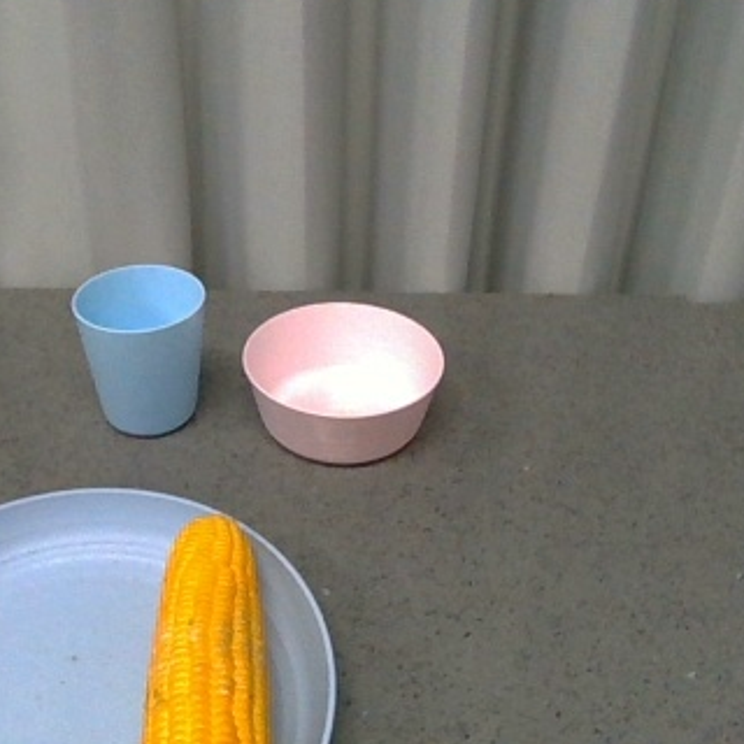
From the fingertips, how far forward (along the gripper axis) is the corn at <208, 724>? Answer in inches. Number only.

5.4

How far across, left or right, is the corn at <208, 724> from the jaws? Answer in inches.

1.3 to the left

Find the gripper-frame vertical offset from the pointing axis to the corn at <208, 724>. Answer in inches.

8.8 down

